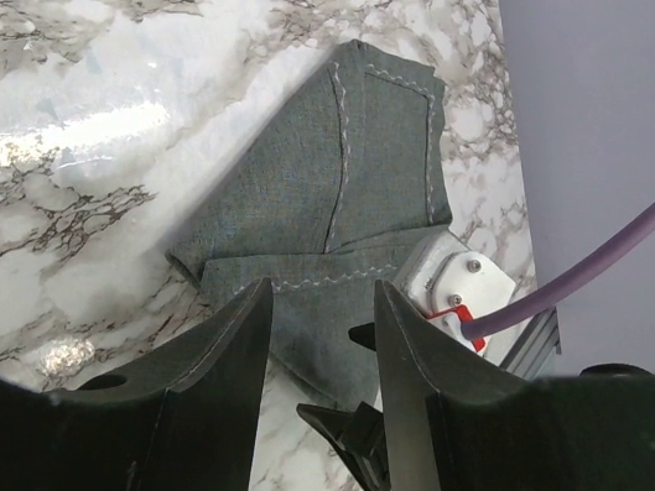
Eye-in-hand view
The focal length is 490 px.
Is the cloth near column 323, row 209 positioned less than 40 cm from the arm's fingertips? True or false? True.
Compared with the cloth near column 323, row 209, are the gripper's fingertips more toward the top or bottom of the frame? Bottom.
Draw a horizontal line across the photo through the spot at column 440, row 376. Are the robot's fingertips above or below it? Above.
